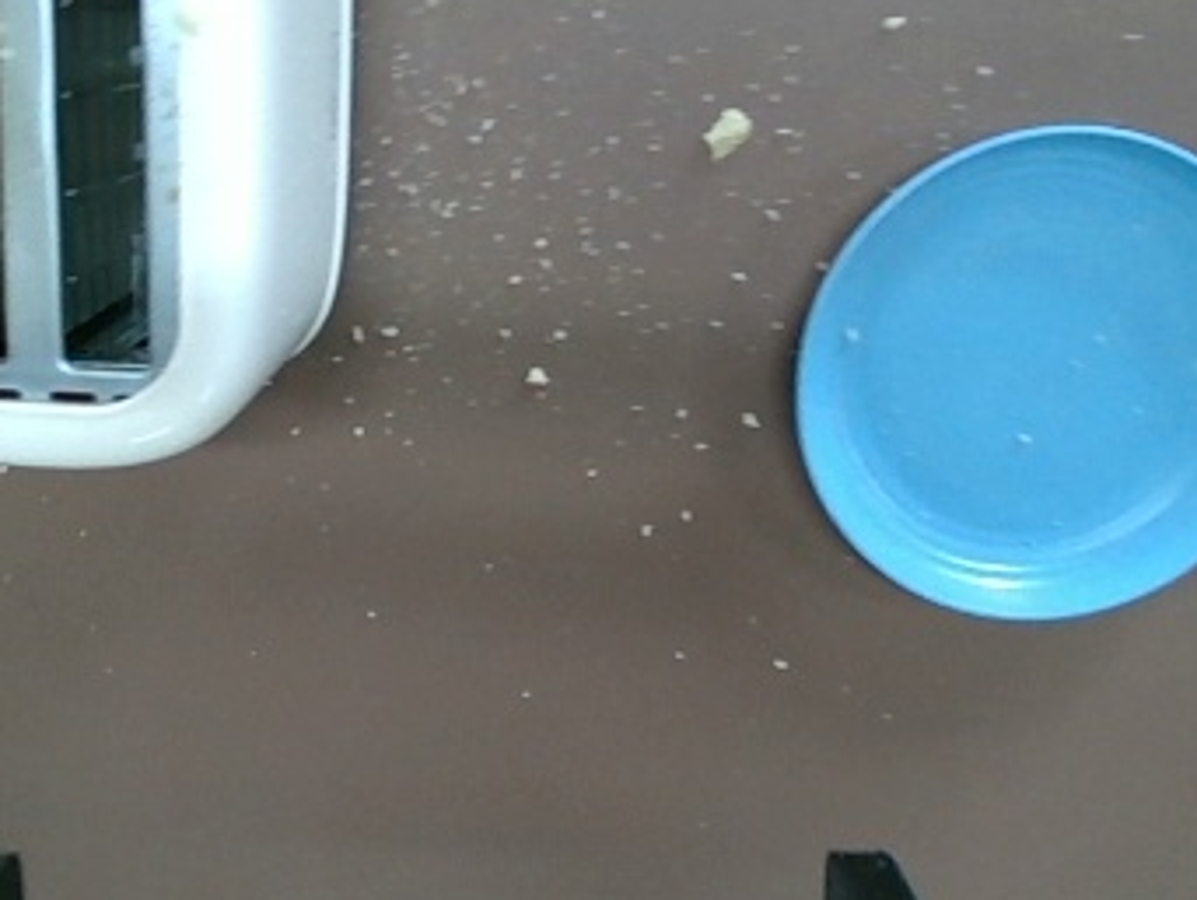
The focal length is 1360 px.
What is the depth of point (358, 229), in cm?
53.6
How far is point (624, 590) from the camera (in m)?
0.570
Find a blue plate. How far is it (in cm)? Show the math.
Pixel: (1058, 337)
Edge pixels: (1055, 127), (1055, 614)
Apparent size = 614 - 127 = 487 px
Real size ≈ 19.4 cm
Distance from the camera = focal length * real size / apparent size = 1360 * 19.4 / 487 = 54.2 cm
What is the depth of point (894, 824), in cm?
59.4
